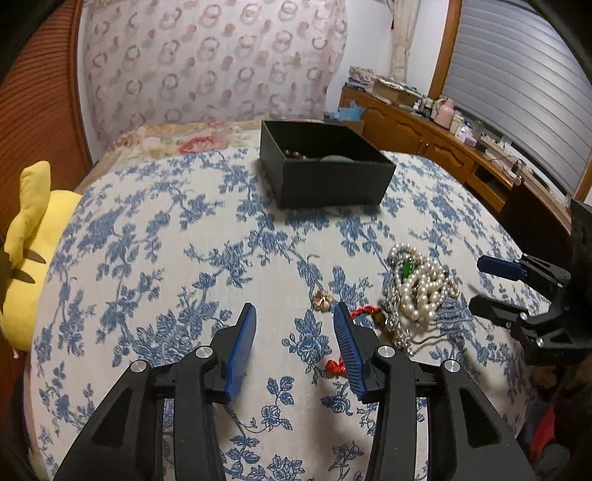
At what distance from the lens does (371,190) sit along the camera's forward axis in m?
0.239

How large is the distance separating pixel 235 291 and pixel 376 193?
18.7cm

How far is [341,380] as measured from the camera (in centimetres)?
12.7

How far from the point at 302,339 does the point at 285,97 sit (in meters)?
2.169

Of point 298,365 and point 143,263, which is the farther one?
point 143,263

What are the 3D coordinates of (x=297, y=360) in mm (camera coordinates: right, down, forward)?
(1, 69, 133)

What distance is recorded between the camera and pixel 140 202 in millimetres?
211

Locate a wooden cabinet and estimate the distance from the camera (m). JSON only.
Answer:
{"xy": [444, 147], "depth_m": 1.102}

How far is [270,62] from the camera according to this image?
1443 millimetres

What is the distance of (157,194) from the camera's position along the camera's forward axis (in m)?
0.223

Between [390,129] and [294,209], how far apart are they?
168.8 cm

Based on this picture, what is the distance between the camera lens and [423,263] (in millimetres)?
188

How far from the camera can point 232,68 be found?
1383 mm

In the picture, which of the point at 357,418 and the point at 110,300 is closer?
the point at 357,418

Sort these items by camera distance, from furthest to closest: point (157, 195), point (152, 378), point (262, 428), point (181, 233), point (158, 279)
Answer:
point (157, 195) > point (181, 233) > point (158, 279) > point (262, 428) > point (152, 378)

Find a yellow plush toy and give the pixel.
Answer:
(26, 252)

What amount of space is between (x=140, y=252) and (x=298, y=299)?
144mm

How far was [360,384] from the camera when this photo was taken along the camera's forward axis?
0.067 meters

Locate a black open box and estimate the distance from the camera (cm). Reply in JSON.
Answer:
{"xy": [326, 162], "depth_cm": 19.6}

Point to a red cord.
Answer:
(360, 313)

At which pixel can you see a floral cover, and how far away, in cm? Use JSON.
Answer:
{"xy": [184, 140], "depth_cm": 97.6}

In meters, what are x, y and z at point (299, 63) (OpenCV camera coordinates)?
(0.029, -1.663, 1.501)
